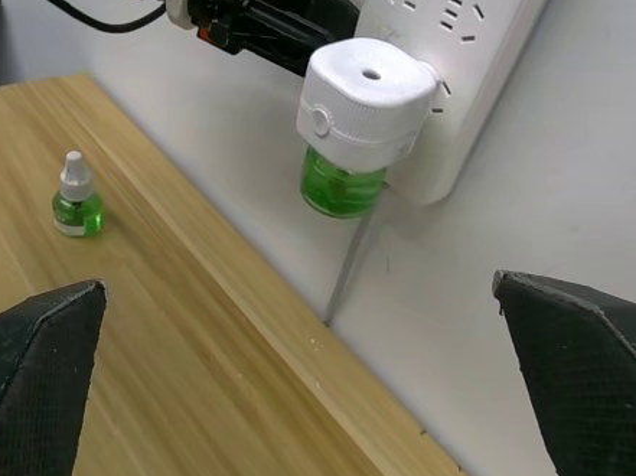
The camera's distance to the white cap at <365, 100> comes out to 10.0 in.
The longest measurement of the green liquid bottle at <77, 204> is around 2.9 in.
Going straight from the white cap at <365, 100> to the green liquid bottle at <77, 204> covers 12.3 in.
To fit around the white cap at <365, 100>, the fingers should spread 2.4 in.
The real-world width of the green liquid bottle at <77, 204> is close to 1.3 in.
